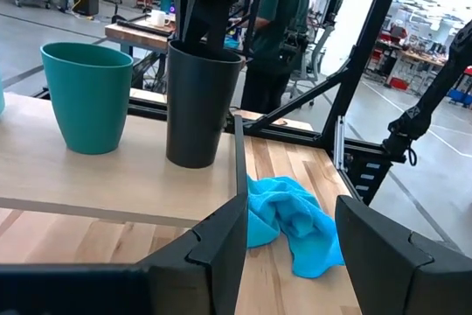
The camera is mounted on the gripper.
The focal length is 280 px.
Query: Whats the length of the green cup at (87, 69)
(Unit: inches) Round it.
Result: 5
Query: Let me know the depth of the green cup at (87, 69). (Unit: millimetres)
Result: 251
